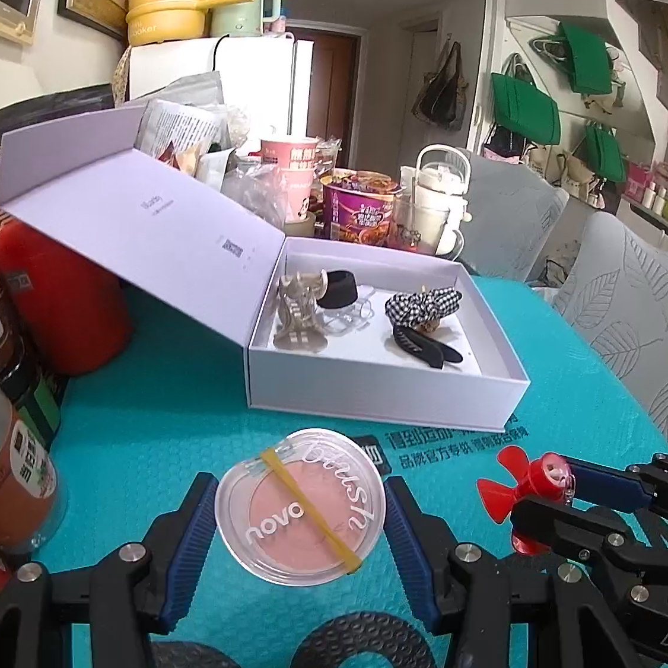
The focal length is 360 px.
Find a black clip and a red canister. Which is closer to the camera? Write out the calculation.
Black clip: at (423, 347), depth ≈ 33.2 cm
Red canister: at (67, 306), depth ≈ 25.4 cm
Comparison: 25.4 < 33.2
Closer: red canister
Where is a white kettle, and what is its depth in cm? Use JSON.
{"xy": [441, 199], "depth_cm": 50.8}
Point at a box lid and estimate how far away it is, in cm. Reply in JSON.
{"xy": [138, 223], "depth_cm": 25.3}
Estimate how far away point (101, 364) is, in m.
0.31
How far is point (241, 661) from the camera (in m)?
0.15
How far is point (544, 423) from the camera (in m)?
0.29
